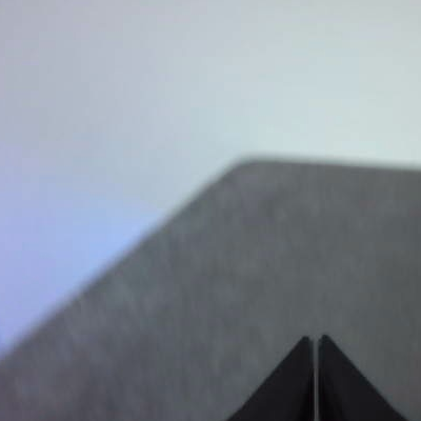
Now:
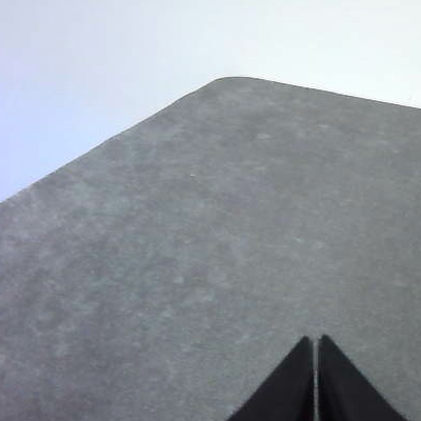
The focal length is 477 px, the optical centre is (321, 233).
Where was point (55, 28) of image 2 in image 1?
[88, 137]
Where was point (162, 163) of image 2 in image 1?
[192, 254]
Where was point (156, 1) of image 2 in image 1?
[176, 104]
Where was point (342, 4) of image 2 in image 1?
[341, 88]
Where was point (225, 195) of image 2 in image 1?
[250, 278]
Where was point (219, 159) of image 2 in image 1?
[242, 243]
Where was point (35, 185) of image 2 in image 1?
[83, 288]
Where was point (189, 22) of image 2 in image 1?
[207, 119]
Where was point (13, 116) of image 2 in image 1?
[54, 217]
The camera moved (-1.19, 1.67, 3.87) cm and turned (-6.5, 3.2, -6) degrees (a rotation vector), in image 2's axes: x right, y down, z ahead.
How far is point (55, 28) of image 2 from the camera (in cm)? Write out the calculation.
In image 1: (88, 137)
Lens distortion: small
Corrected for the turn = (88, 137) rotated by (6.5, -3.2, 6) degrees = (61, 48)
Parallax in y = 48 - 28 = 20 px
Pixels from centre = 48 - 233 = -185 px
Depth = (focal length × move down - pixels from centre × move ahead) / parallax = (477 × 1.67 - (-185) × 3.87) / 20 = (796.59 - (-715.95)) / 20 = 1512.54 / 20 = 75.6 cm
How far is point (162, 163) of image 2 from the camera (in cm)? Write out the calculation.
In image 1: (192, 254)
Lens distortion: small
Corrected for the turn = (192, 254) rotated by (6.5, -3.2, 6) degrees = (164, 184)
Parallax in y = 184 - 163 = 21 px
Pixels from centre = 184 - 233 = -49 px
Depth = (focal length × move down - pixels from centre × move ahead) / parallax = (477 × 1.67 - (-49) × 3.87) / 21 = (796.59 - (-189.63)) / 21 = 986.22 / 21 = 47.0 cm
